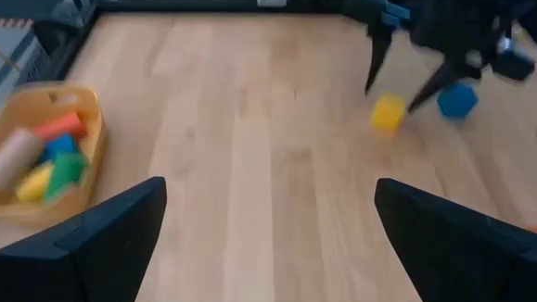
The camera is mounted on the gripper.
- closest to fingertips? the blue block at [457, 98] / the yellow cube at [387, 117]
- The yellow cube
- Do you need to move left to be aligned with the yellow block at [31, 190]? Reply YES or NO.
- YES
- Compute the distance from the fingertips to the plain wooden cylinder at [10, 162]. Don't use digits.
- Two hundred ninety-six millimetres
